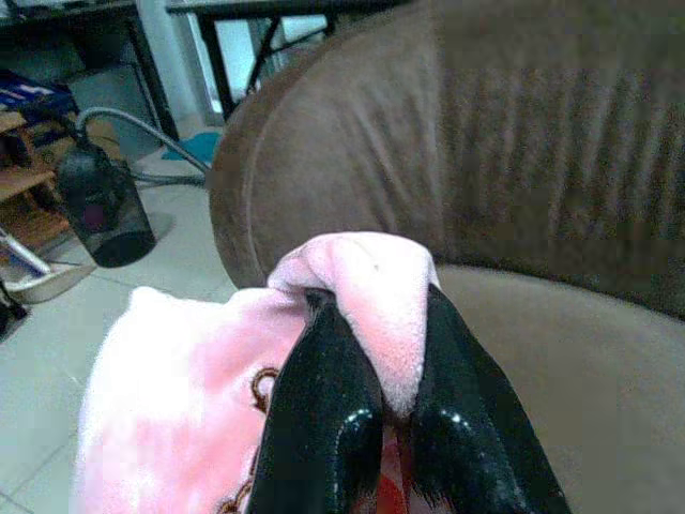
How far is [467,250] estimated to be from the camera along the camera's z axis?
0.62m

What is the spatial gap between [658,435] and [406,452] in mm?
438

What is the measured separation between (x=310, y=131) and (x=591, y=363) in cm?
40.7

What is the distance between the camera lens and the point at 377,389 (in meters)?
0.06

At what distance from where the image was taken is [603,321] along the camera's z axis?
0.51 meters

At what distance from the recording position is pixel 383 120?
554 mm

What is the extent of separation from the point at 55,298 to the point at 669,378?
1.46 m

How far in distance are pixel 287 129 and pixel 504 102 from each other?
0.889 ft

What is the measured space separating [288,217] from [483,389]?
0.47m

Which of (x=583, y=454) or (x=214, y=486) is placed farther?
(x=583, y=454)

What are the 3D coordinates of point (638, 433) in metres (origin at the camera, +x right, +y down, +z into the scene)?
(0.264, 0.162, 0.384)

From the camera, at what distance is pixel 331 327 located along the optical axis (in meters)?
0.07

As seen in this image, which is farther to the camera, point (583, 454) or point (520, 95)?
point (520, 95)

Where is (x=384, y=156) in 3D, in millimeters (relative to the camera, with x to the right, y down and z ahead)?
(54, -124, 562)

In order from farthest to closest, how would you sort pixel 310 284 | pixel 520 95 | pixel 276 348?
1. pixel 520 95
2. pixel 276 348
3. pixel 310 284

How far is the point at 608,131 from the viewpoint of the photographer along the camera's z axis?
0.49 m

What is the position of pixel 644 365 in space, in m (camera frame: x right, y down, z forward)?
(0.317, 0.119, 0.451)

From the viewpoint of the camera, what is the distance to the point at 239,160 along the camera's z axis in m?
0.51

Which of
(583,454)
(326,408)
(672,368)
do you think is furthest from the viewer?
(672,368)

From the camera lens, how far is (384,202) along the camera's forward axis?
1.897 ft

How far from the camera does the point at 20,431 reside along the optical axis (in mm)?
918

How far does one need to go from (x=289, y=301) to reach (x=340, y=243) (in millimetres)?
33

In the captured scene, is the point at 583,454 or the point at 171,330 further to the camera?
the point at 583,454
